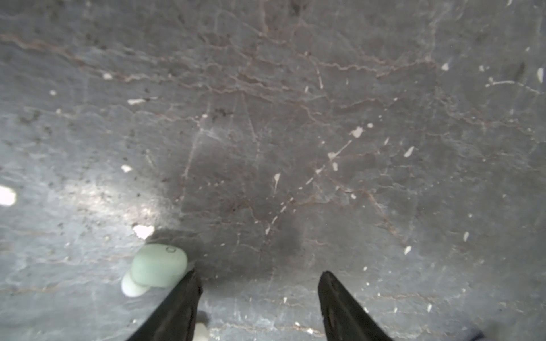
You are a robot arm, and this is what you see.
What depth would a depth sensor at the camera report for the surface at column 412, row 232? 12.4 cm
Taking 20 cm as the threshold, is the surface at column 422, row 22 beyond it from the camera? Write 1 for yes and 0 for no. 0
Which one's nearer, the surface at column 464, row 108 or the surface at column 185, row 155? the surface at column 185, row 155
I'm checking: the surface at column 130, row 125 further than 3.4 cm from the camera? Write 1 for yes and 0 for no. 1
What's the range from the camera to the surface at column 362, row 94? 9.6 cm
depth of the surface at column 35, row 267 8.0 cm
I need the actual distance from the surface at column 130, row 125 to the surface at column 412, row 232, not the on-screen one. 16.7 cm
